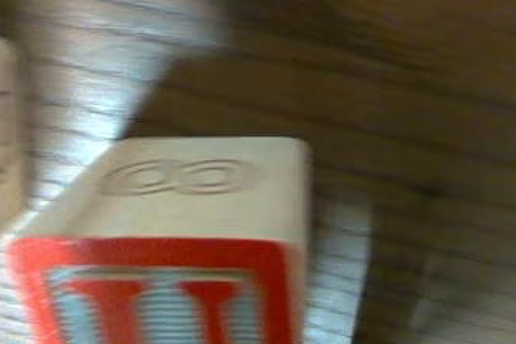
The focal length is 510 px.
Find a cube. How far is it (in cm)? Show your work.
Pixel: (157, 261)
Endpoints: (21, 290), (305, 290)
Span in pixels = 305 - 21 = 284 px
True span ≈ 3.0 cm
Depth = focal length × true span / span in pixels = 510 × 3.0 / 284 = 5.4 cm
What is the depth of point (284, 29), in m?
0.069
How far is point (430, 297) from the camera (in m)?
0.088
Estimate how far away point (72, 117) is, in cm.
7.7
